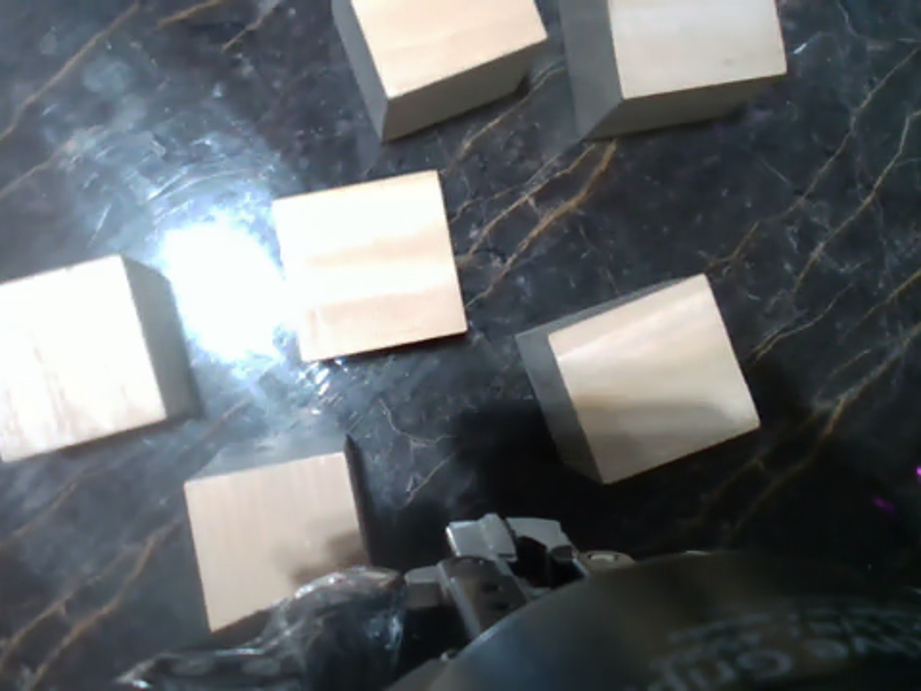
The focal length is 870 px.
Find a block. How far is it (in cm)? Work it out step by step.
Location: (637, 381)
Edges: (545, 416), (731, 347)
Apparent span = sqrt((731 - 545)^2 + (416 - 347)^2) = 198 px
Real span: about 7.3 cm
Depth = focal length * real span / apparent span = 870 * 7.3 / 198 = 32.1 cm
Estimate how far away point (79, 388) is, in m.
0.302
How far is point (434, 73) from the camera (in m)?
0.306
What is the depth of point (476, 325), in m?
0.366
